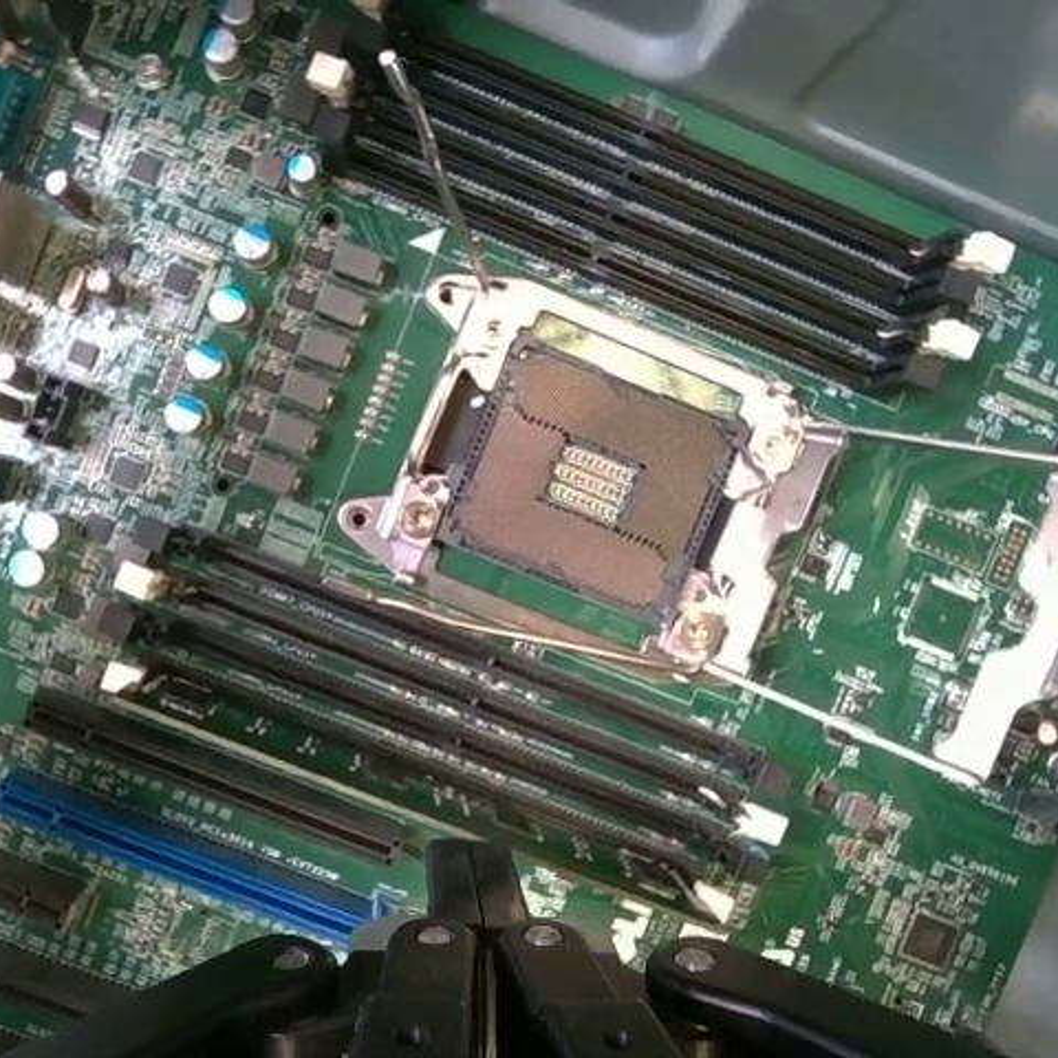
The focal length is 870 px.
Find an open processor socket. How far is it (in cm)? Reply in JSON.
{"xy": [580, 477], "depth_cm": 20.6}
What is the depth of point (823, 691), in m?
0.211
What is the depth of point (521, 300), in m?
0.203
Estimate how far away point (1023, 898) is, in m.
0.213
